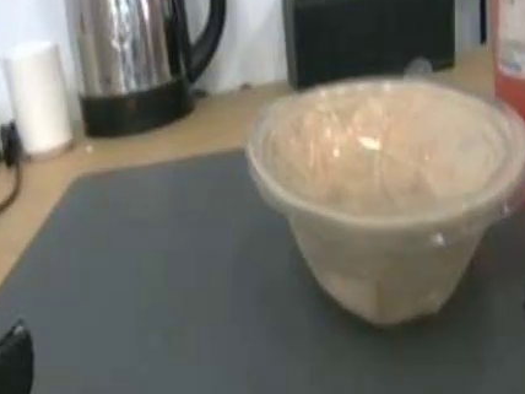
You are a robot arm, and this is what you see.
**Tell me how wide the cup near (32, 65) is. Answer in a sentence.**
Side to side, the width of the cup near (32, 65) is about 64 millimeters.

**distance the cup near (32, 65) and the bowl near (388, 173)
Answer in a sentence.**
distance from the cup near (32, 65) to the bowl near (388, 173) is roughly 475 millimeters

**the bowl vs the cup near (32, 65), which is further away
Answer in a sentence.**
Ranking the bowl and the cup near (32, 65) by depth, the farther comes out as the cup.

